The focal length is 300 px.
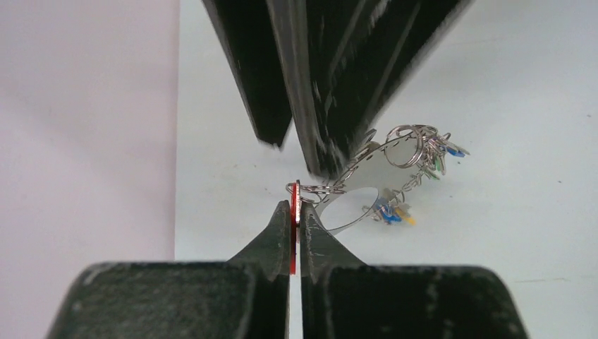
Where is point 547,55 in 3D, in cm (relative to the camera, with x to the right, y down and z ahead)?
(24.7, -11.5, 30.1)

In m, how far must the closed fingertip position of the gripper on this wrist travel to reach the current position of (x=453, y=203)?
0.269

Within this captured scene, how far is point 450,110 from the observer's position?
352mm

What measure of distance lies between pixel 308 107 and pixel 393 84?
3.3 centimetres

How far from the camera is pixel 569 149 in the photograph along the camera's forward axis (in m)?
0.291

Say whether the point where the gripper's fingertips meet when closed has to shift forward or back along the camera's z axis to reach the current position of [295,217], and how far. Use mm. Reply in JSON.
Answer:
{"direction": "back", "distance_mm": 31}

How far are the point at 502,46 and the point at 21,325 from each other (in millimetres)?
791

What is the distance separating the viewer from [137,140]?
2.053ft

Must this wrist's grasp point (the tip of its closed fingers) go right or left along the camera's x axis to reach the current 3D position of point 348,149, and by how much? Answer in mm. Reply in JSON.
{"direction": "right", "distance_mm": 19}

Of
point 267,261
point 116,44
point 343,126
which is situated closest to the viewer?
point 267,261

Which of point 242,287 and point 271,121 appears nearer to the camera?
point 242,287

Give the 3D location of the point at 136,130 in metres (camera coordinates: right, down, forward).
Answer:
(-0.340, -0.082, 0.623)

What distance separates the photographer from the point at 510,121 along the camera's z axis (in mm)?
318

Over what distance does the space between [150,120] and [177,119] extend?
0.056 metres

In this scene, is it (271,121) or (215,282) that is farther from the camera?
(271,121)

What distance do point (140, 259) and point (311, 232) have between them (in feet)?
2.171

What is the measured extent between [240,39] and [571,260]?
0.362m

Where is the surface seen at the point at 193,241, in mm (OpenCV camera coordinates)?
(-230, 154, 647)

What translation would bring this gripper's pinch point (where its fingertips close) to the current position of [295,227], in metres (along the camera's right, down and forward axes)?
(0.000, 0.002, -0.039)

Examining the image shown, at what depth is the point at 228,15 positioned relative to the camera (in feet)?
0.367

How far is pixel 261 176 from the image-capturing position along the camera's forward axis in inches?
20.82

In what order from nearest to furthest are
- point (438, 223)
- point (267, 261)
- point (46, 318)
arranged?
1. point (267, 261)
2. point (438, 223)
3. point (46, 318)

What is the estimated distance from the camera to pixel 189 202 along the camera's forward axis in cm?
65.6

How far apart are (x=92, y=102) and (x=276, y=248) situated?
24.36 inches

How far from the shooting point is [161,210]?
2.212 feet

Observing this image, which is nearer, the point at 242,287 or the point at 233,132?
the point at 242,287

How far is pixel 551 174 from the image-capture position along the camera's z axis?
11.77 inches
